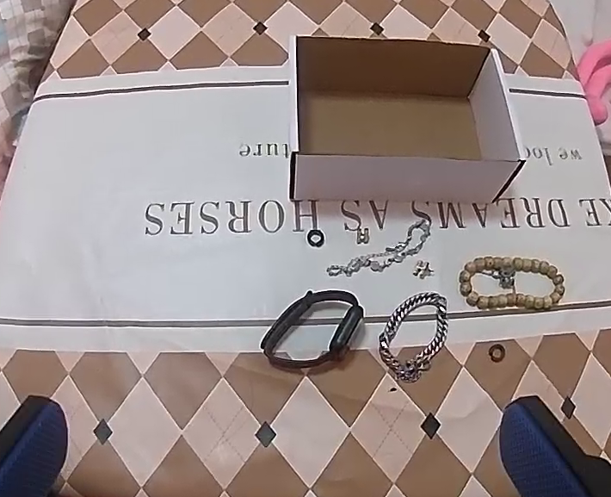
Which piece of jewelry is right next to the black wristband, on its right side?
The silver chain bracelet is right next to the black wristband.
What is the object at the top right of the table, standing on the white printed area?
It is an open, empty cardboard box with white outer sides.
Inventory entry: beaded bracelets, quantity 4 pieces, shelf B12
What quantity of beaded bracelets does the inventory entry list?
4 pieces
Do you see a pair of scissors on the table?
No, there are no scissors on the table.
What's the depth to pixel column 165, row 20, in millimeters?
504 mm.
